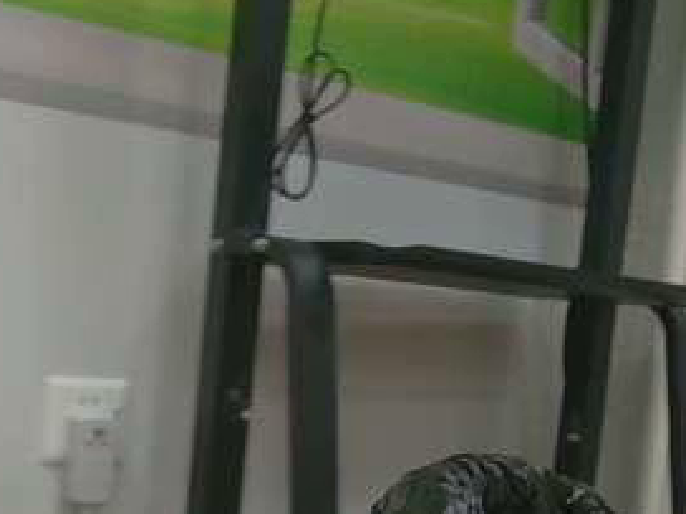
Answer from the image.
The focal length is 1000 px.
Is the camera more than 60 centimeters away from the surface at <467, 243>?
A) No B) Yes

B

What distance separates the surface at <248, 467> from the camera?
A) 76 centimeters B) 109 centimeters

B

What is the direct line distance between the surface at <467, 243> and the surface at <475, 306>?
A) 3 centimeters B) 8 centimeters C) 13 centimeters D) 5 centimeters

B

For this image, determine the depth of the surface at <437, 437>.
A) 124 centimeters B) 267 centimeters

A

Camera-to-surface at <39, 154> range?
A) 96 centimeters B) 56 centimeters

A

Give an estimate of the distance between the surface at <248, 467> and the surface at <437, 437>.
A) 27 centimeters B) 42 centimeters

A

